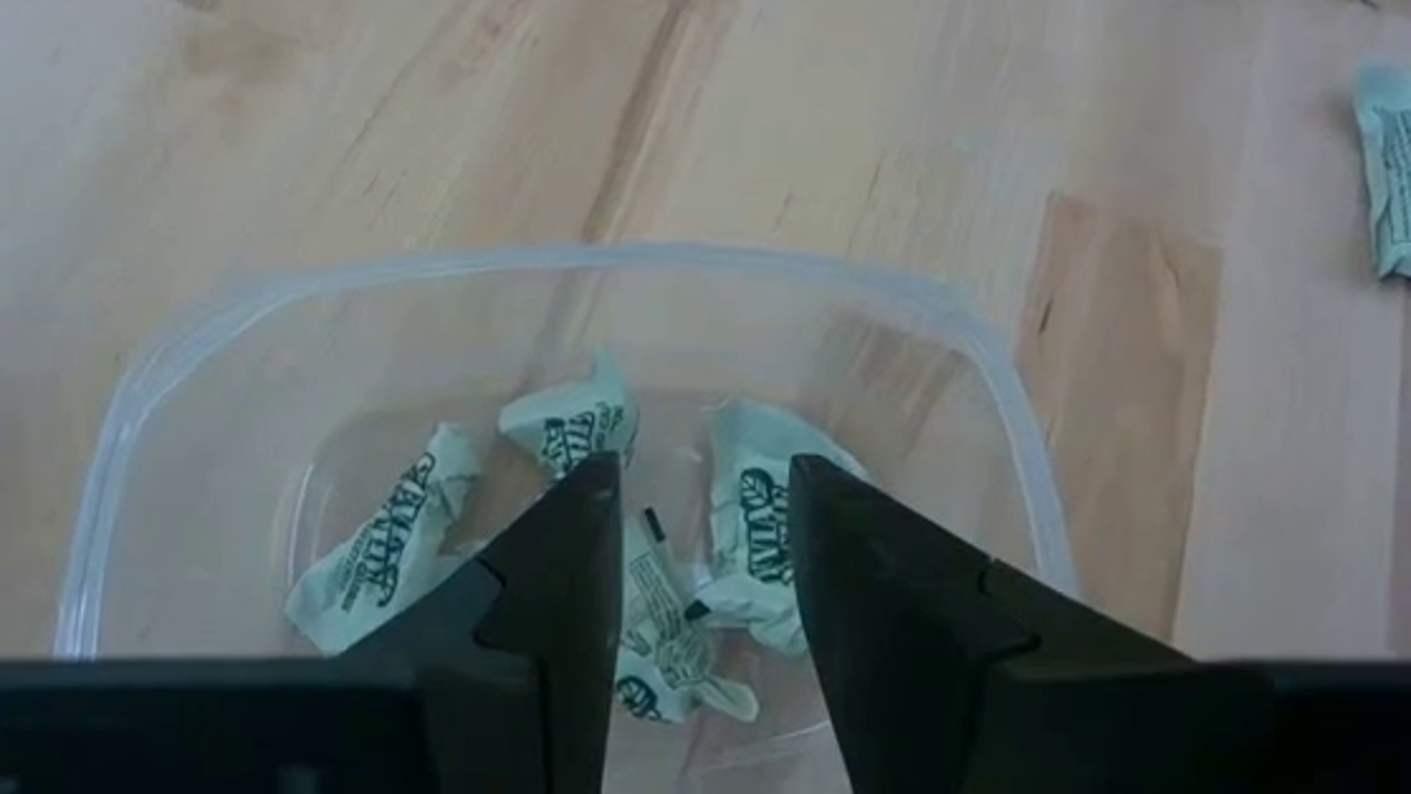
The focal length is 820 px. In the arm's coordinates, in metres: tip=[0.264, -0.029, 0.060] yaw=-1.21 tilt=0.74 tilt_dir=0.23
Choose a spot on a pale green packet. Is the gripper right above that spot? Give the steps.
Pale green packet: pixel (1394, 102)
Where the gripper would land: (655, 548)
Offset right in the image ≈ 0.187 m
Offset up in the image ≈ 0.111 m
Image right, in the arm's axes = (cos(yaw), sin(yaw)) = (cos(-1.21), sin(-1.21)) = (0.353, -0.936)
Image up, in the arm's axes = (-sin(yaw), cos(yaw)) = (0.936, 0.353)
Move = offset right × image right + offset up × image up = 0.187 × (0.353, -0.936) + 0.111 × (0.936, 0.353) = (0.170, -0.136) m
New position = tip + move = (0.264, -0.029) + (0.170, -0.136) = (0.434, -0.165) m
Distance to move = √(0.170² + (-0.136)²) = 0.218 m
Lined up (within 0.02 m)? 0.218 ≥ 0.02, so no
